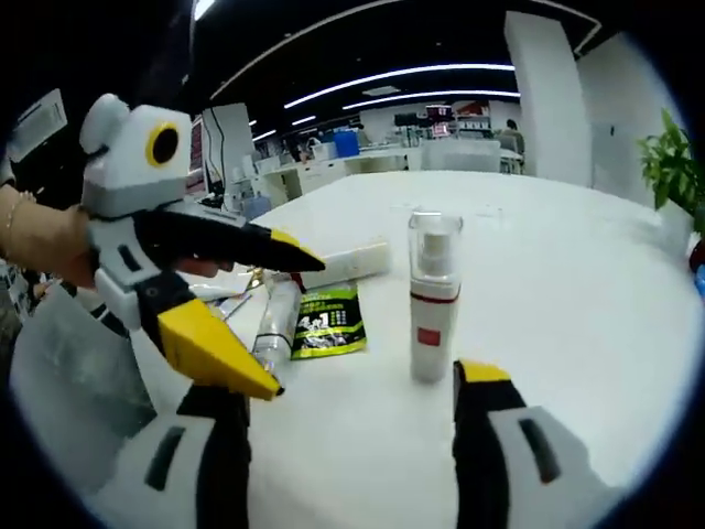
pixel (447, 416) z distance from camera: 126mm
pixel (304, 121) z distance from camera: 4955mm
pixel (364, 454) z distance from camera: 114mm
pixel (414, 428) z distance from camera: 125mm
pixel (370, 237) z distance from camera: 411mm
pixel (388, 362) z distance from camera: 182mm
